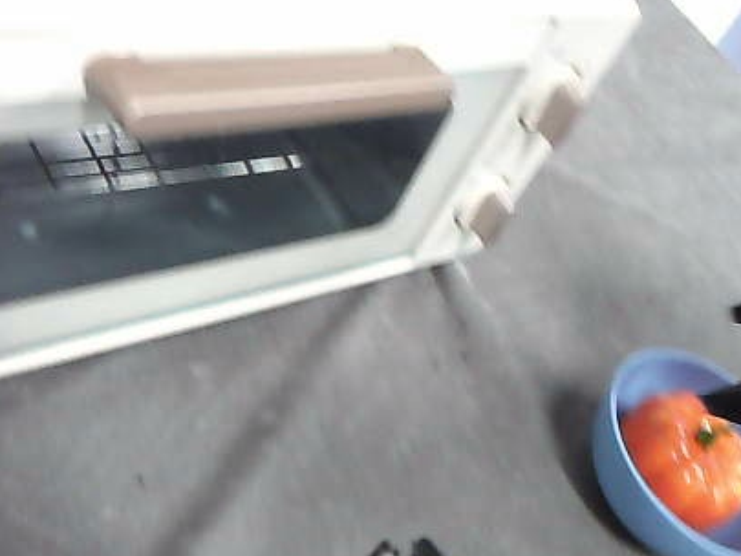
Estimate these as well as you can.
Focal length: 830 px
Prompt: To get rid of the orange pumpkin at (688, 452) with a single half-width crop, which side should I cut away, right or left?
Response: right

Prompt: Is the statement 'the orange pumpkin at (688, 452) is to the left of the gripper, as the camera sees it' true or false?
Response: false

